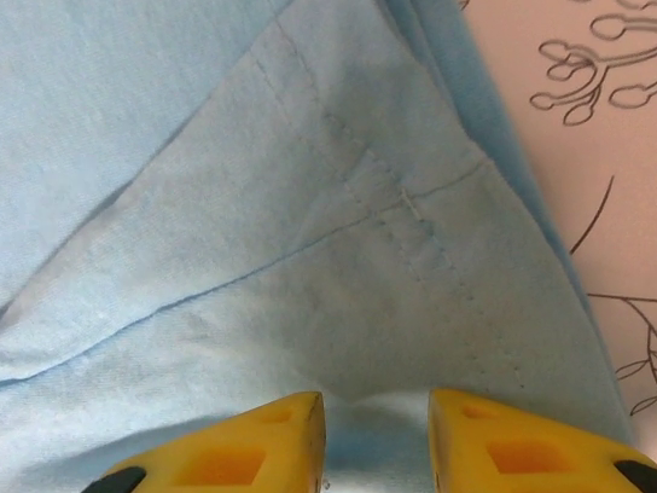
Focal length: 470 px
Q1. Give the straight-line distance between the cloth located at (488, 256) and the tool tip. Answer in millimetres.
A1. 38 mm

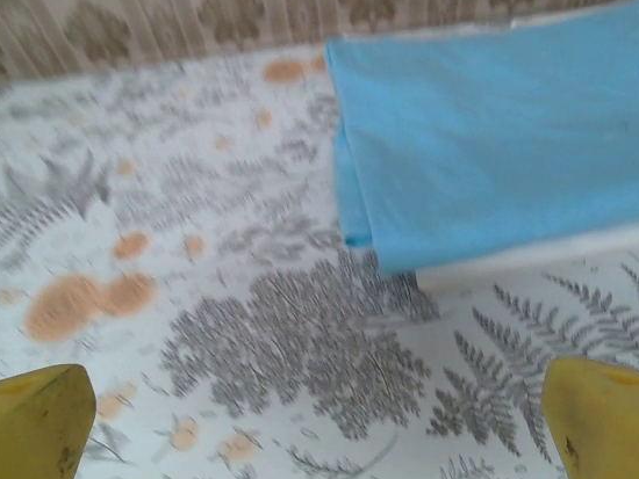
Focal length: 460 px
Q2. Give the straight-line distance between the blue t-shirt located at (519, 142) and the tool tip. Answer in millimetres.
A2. 228 mm

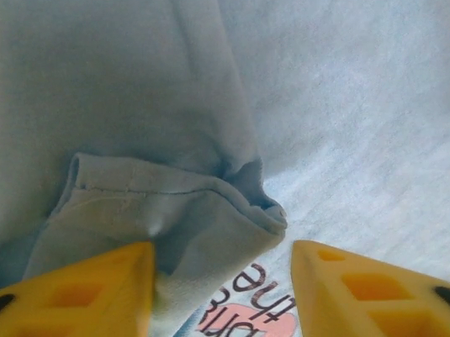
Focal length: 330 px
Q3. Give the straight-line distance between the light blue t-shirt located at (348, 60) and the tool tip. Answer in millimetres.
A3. 76 mm

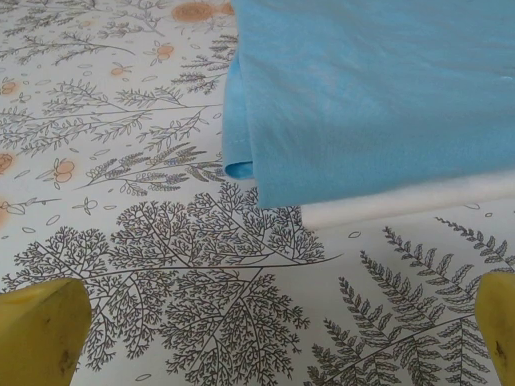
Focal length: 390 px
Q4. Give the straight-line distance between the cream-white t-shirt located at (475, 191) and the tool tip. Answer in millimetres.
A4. 146 mm

